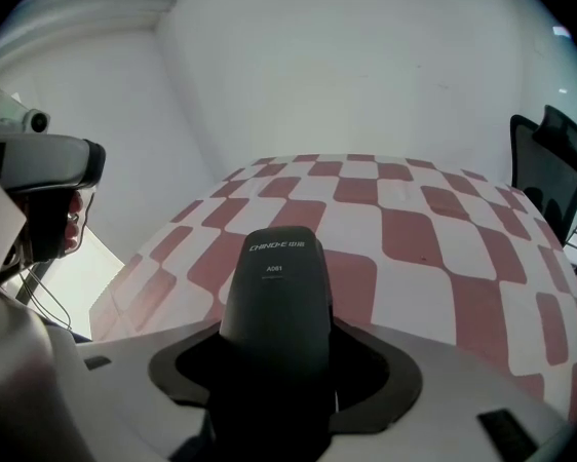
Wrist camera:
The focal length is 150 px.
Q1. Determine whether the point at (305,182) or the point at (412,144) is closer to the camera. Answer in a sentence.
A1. Of the two, the point at (305,182) and the point at (412,144), the one nearest the camera is the point at (305,182).

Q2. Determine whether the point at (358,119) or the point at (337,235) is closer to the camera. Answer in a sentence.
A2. Of the two, the point at (358,119) and the point at (337,235), the one nearest the camera is the point at (337,235).

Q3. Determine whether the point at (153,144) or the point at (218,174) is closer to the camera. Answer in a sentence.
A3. Of the two, the point at (153,144) and the point at (218,174), the one nearest the camera is the point at (153,144).

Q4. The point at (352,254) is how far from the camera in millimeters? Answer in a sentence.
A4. From the lens, the point at (352,254) is about 148 mm away.

